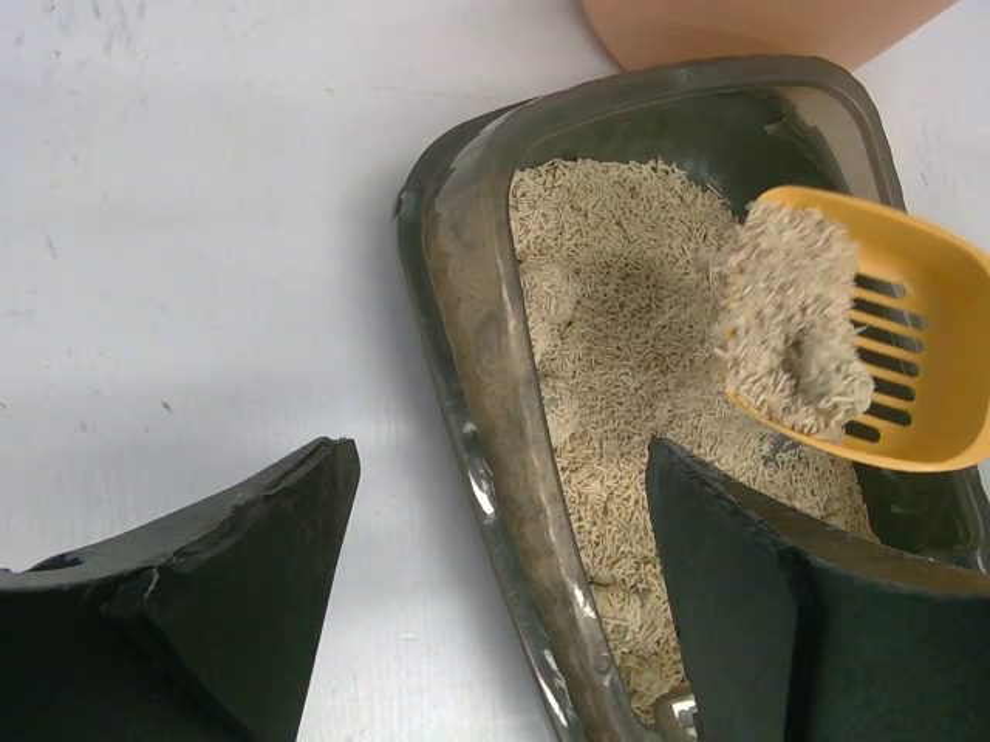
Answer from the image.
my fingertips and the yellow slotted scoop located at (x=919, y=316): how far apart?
Roughly 21.1 cm
